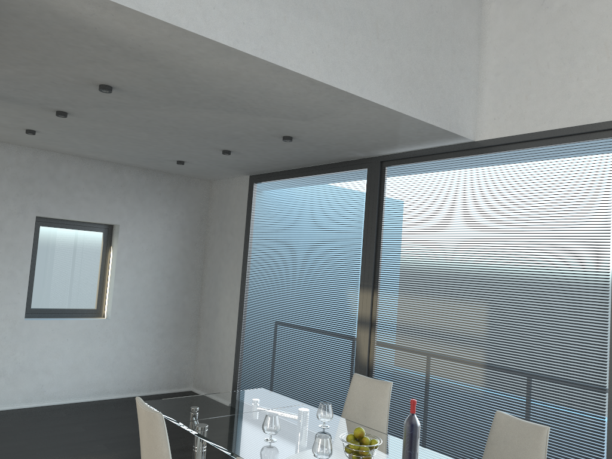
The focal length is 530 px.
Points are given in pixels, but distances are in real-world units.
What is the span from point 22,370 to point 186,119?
341 centimetres

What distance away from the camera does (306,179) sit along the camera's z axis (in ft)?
18.0

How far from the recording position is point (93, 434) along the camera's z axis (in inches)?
191

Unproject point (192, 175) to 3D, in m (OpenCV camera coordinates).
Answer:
(-1.42, -0.67, 6.59)

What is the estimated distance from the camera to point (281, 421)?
123 inches

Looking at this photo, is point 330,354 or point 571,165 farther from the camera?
point 330,354

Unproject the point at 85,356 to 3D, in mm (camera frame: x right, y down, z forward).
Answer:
(-2459, 1418, 5917)

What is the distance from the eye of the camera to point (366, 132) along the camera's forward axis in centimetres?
401

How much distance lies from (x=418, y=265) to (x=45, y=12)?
123 inches

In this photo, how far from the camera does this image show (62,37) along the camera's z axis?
264 cm

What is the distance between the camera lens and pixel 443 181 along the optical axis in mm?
4231

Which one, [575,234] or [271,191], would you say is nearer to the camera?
[575,234]

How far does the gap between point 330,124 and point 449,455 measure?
2.58 m

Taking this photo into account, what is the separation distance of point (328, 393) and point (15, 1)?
394 centimetres

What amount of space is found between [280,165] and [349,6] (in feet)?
8.38

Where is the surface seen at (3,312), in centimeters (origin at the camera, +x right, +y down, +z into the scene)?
(-307, 84, 539)

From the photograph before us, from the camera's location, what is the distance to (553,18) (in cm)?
365

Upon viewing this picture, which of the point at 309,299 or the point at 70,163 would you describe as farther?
the point at 70,163

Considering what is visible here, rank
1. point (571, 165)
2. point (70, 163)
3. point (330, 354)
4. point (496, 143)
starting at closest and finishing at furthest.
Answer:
point (571, 165), point (496, 143), point (330, 354), point (70, 163)

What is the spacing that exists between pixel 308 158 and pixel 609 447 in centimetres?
330

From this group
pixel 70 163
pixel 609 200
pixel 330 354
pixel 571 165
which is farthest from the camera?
pixel 70 163

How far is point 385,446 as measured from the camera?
2808mm

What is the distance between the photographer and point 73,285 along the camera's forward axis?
6047 mm
